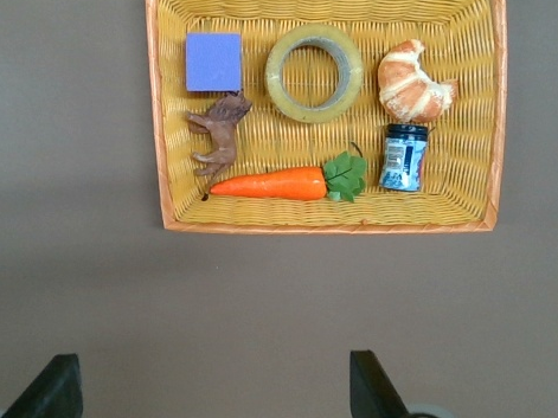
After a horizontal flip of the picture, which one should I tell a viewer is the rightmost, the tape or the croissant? the tape
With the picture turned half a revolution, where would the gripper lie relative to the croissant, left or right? right
